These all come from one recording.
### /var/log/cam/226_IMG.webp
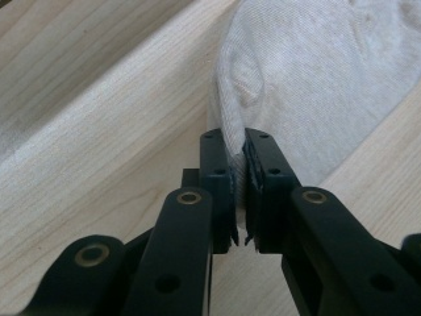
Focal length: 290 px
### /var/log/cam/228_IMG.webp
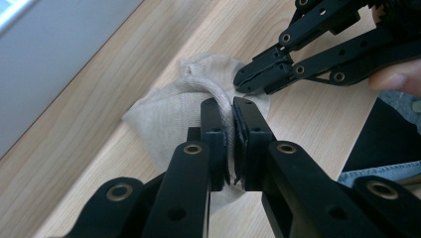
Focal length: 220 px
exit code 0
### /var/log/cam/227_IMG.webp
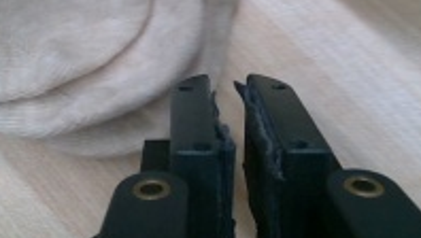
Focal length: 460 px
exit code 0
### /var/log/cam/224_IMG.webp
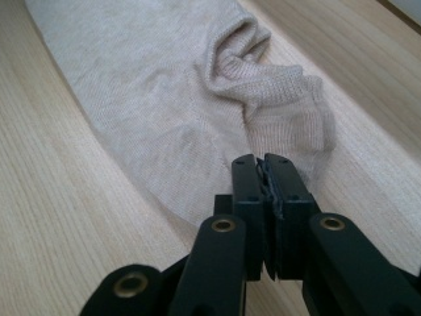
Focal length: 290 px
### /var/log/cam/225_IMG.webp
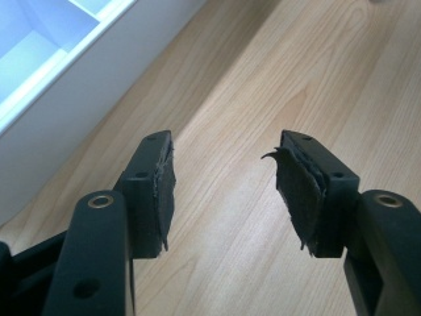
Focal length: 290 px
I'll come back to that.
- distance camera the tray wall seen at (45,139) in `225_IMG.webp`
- 120 millimeters
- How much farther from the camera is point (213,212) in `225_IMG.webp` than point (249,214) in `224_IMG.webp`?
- 112 millimeters
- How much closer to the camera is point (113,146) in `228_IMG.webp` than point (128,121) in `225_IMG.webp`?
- 28 millimeters
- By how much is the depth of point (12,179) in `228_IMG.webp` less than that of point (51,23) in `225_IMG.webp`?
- 24 millimeters
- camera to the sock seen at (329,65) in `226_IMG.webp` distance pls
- 121 millimeters
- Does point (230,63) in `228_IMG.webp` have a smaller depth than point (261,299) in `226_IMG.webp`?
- no
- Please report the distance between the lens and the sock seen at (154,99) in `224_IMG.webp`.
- 137 millimeters
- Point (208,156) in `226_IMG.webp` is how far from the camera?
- 93 millimeters
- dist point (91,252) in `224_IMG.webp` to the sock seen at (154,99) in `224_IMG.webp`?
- 72 millimeters
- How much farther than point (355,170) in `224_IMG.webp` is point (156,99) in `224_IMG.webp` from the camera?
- 26 millimeters
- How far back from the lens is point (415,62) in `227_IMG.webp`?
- 124 millimeters
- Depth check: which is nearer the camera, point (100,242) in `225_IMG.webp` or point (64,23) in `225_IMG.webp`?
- point (100,242) in `225_IMG.webp`
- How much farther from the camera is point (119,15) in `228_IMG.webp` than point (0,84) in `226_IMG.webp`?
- 32 millimeters
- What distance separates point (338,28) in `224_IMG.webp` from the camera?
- 130 millimeters
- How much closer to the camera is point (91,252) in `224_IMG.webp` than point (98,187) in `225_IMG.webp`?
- 44 millimeters
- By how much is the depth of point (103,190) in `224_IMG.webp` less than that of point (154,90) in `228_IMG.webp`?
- 33 millimeters
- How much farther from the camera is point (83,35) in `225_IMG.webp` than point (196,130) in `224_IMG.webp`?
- 33 millimeters
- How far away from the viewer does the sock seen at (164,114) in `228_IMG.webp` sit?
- 124 millimeters
